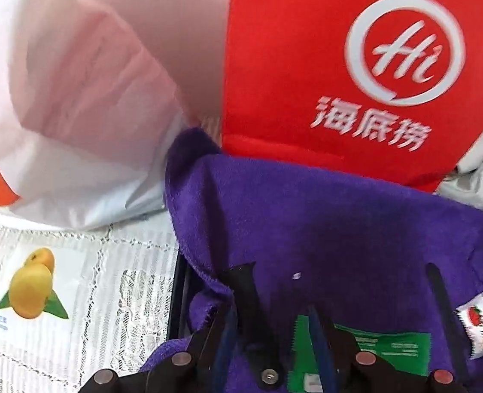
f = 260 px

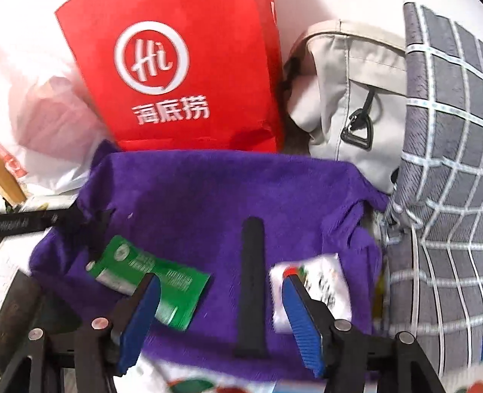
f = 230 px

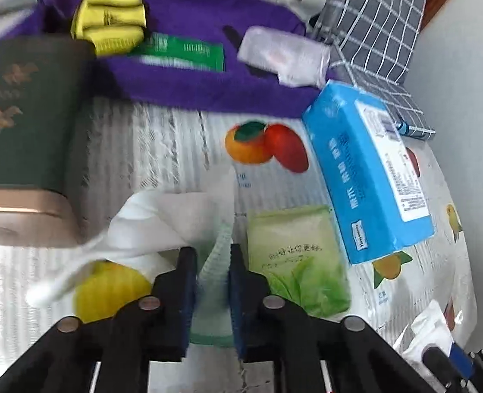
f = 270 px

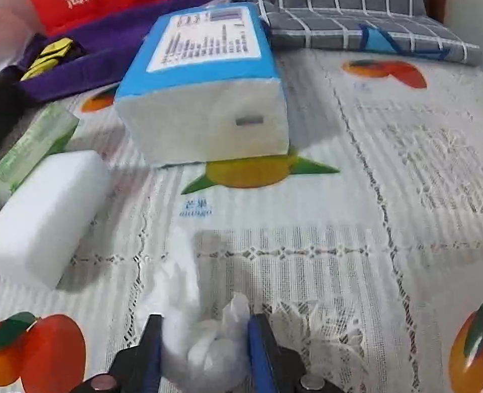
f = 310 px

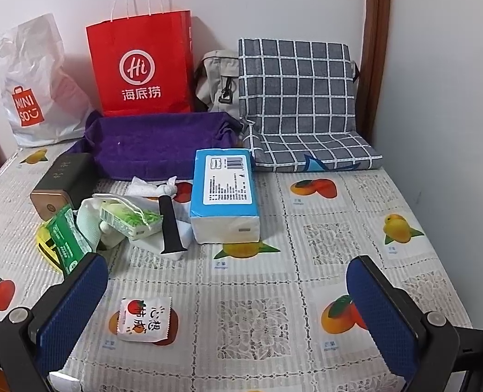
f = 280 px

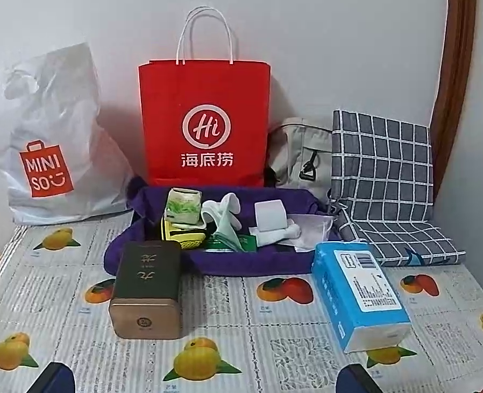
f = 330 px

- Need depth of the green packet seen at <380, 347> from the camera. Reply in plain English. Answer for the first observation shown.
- It's 153 mm away.
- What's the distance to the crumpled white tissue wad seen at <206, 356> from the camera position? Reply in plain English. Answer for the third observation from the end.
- 88 mm or so.
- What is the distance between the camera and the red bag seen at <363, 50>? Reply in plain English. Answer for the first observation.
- Roughly 135 mm.
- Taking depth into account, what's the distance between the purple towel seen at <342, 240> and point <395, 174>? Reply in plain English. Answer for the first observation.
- They're about 80 mm apart.
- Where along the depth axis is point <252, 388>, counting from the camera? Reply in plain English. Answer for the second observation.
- The camera is 132 mm from point <252, 388>.
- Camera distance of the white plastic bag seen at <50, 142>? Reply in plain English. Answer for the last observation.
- 462 mm, roughly.
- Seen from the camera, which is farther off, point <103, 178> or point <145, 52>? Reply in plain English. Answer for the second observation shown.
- The more distant is point <103, 178>.
